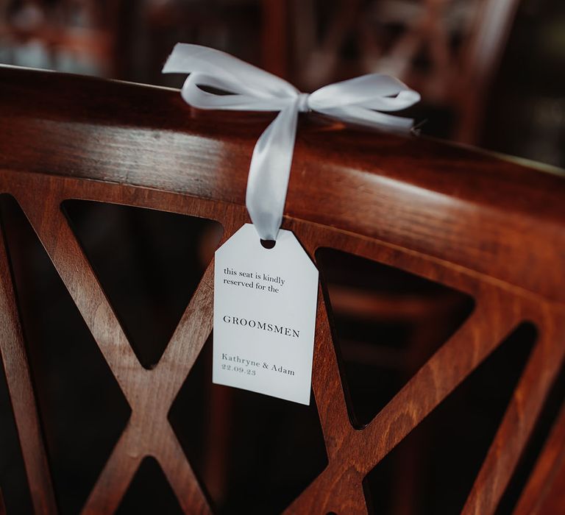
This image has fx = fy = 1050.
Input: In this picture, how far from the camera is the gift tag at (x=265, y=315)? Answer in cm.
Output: ~56.4 centimeters
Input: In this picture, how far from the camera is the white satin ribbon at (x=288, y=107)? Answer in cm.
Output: ~54.3 centimeters
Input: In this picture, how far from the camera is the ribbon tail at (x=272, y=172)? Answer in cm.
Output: ~52.4 centimeters
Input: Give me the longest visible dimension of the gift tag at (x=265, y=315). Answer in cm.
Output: ~9.2 centimeters
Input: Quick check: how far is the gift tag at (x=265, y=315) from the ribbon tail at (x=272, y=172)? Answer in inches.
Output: ~3.3 inches
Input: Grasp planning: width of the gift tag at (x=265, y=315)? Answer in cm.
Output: ~5.4 centimeters
